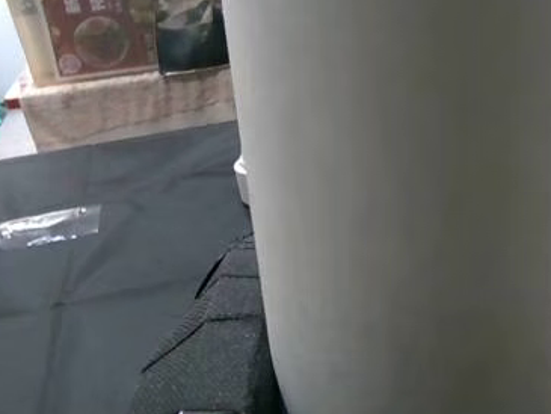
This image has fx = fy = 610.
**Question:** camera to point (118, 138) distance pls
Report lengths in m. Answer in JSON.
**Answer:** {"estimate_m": 1.112}

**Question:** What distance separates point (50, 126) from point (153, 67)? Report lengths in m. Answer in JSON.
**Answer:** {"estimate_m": 0.198}

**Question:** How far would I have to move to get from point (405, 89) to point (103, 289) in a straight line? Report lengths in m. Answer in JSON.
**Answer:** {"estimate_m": 0.461}

